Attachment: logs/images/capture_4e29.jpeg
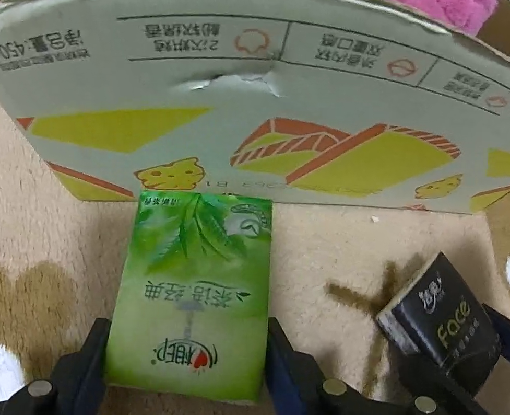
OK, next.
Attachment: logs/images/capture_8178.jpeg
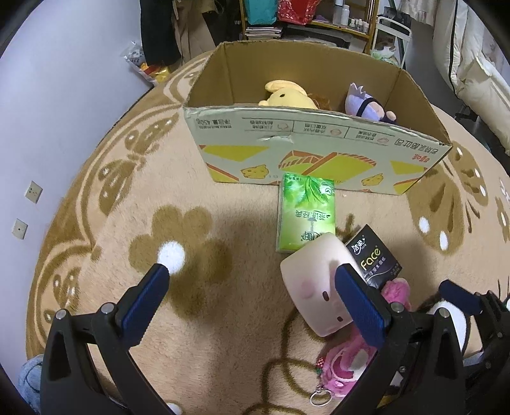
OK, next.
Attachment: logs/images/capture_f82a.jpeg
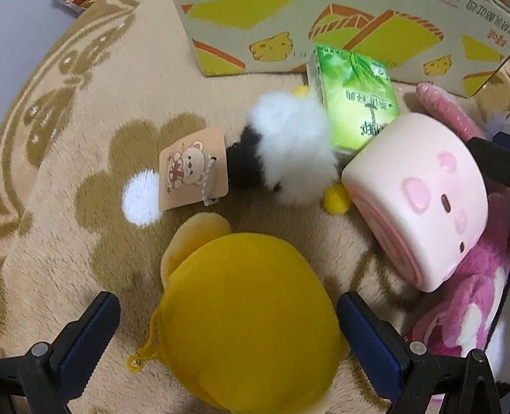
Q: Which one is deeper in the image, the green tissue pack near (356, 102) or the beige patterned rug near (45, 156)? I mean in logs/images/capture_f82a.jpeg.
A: The more distant is the beige patterned rug.
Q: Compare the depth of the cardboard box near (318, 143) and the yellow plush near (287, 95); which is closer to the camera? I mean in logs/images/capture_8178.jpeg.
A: That's the cardboard box.
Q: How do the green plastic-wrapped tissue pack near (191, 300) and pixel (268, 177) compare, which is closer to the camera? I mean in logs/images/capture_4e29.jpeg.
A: Looks like the green plastic-wrapped tissue pack near (191, 300).
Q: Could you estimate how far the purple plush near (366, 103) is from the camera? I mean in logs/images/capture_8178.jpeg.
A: The purple plush near (366, 103) sits about 18.5 cm away.
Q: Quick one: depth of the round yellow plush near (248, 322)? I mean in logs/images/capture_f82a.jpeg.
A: Its depth is about 9.2 cm.
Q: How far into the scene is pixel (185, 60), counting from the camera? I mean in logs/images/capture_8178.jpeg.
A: It's roughly 83.9 cm from the lens.
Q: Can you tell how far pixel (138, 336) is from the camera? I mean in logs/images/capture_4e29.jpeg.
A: I'd estimate 8.9 cm.
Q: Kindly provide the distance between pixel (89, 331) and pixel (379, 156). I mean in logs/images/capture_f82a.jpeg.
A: I get 13.1 cm.
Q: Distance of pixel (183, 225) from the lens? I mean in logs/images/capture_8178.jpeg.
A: Estimated at 20.8 cm.
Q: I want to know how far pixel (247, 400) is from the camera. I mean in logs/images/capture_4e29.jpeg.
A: It's roughly 9.0 cm from the lens.
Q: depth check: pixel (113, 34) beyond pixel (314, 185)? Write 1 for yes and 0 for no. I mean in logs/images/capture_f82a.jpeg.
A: 1
